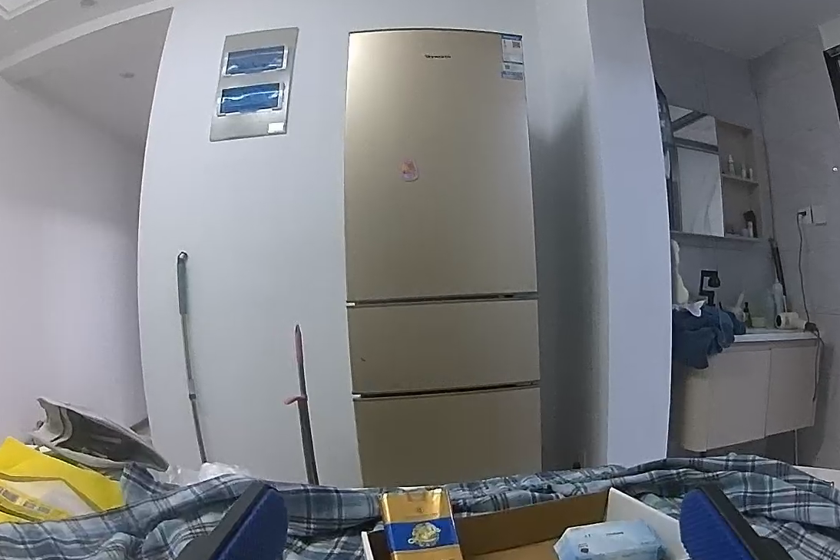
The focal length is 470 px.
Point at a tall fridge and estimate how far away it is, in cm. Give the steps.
Pixel: (440, 252)
Endpoints: (346, 259), (534, 253)
Span in pixels = sqrt((534 - 346)**2 + (259 - 253)**2) = 188 px
True span ~ 51.7 cm
Distance from the camera = focal length * true span / span in pixels = 470 * 51.7 / 188 = 129.2 cm
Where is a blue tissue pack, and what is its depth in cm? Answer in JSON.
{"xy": [606, 547], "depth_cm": 34.2}
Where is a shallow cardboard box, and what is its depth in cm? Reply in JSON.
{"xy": [513, 540], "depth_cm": 40.1}
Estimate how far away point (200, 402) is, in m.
1.612
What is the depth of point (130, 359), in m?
2.803
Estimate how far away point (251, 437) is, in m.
1.666
